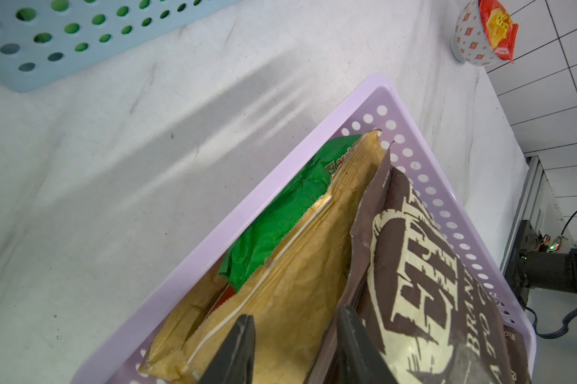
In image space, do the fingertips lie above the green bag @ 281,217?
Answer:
Nope
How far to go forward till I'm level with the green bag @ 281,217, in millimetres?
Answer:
62 millimetres
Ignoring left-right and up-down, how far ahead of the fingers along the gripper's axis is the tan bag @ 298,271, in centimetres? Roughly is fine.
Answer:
3 centimetres
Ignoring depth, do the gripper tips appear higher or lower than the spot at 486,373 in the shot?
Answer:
Higher
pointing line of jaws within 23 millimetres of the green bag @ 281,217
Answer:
Yep
